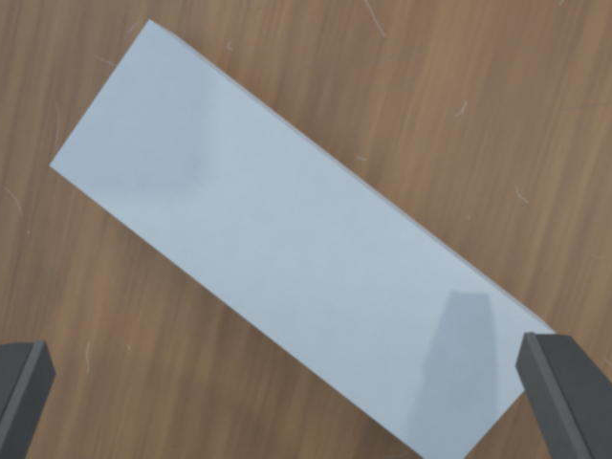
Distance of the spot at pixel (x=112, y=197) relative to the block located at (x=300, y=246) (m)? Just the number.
0.045
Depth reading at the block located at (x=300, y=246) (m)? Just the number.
0.147
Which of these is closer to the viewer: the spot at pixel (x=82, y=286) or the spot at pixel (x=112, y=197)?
spot at pixel (x=112, y=197)
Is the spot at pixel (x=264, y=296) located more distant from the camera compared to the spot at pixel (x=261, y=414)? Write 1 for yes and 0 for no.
0
